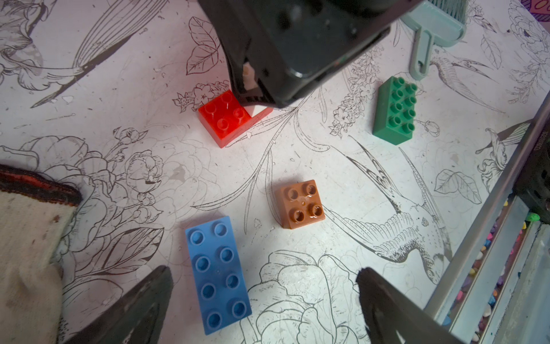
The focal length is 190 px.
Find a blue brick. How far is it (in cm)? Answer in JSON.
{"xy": [222, 293], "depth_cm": 13.2}
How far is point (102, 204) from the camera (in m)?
0.15
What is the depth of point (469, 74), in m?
0.28
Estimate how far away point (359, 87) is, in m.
0.23
